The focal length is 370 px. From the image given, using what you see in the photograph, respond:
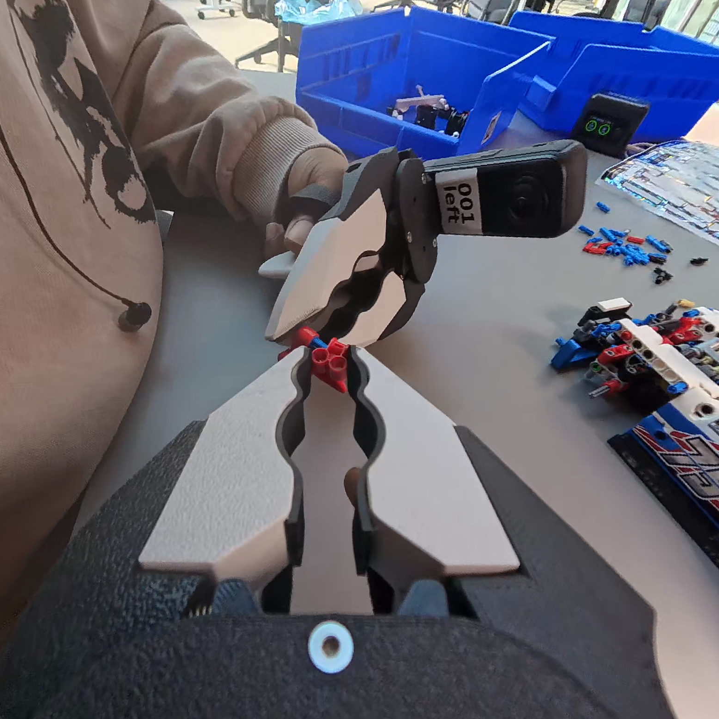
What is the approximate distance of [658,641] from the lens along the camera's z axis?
0.554ft

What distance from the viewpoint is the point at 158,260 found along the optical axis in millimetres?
266

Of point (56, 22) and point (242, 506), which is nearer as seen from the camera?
point (242, 506)

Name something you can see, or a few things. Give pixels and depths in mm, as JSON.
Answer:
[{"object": "printed booklet", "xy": [693, 189], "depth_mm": 486}, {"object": "grey table", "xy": [490, 325], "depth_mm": 300}]

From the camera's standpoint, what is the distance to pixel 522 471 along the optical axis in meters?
0.218

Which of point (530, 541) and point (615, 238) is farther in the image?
point (615, 238)

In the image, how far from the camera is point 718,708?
15.6cm

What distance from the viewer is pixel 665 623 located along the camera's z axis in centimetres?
17.5

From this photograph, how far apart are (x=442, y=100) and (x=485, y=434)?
0.565 metres

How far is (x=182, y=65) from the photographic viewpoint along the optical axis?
1.001 ft

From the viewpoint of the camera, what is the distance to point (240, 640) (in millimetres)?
46

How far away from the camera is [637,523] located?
8.15 inches

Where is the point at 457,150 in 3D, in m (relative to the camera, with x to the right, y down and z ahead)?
(0.099, -0.215, 0.414)

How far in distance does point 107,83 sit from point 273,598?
373mm

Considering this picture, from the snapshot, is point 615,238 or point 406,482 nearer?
point 406,482

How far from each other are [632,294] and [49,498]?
0.440 m

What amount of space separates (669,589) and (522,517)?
0.604 feet

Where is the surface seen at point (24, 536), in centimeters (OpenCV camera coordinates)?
(-13.6, 7.2, 13.7)
